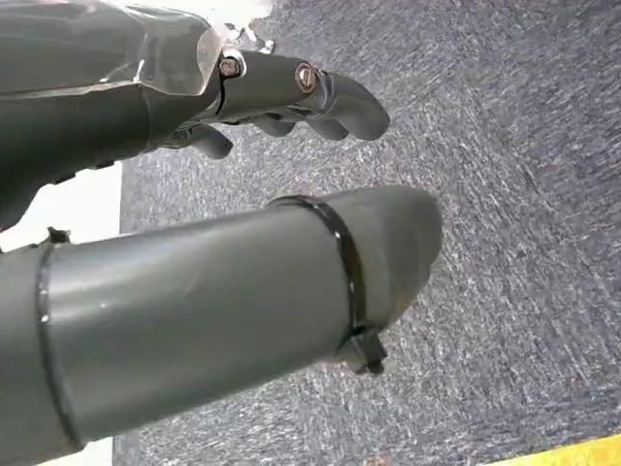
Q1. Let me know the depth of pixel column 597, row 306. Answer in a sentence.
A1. The depth is 0.463 meters.

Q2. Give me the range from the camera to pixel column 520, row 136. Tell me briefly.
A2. Depth: 0.566 meters.

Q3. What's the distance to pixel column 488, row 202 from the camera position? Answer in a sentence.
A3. Its depth is about 0.567 meters.

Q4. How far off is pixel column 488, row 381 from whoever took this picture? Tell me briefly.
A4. Approximately 0.506 meters.

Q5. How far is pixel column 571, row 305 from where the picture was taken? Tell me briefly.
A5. 0.477 meters from the camera.

